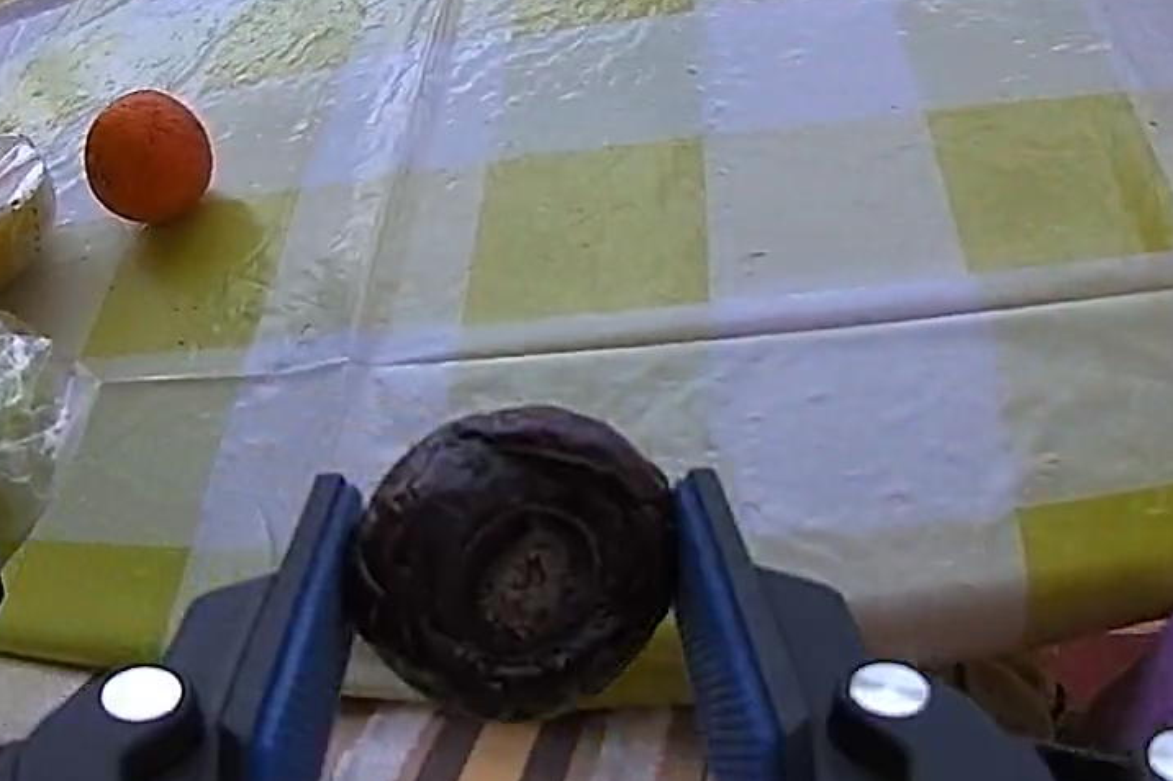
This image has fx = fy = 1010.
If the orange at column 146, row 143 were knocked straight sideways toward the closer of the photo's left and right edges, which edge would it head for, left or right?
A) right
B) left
B) left
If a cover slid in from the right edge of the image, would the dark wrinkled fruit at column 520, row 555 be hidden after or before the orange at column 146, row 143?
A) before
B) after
A) before
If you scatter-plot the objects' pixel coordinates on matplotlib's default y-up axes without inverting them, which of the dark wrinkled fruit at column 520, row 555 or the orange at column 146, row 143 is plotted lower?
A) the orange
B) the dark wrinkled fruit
A) the orange
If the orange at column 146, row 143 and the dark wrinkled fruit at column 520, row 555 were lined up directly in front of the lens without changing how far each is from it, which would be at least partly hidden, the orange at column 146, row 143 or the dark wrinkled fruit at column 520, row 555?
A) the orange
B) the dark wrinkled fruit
A) the orange
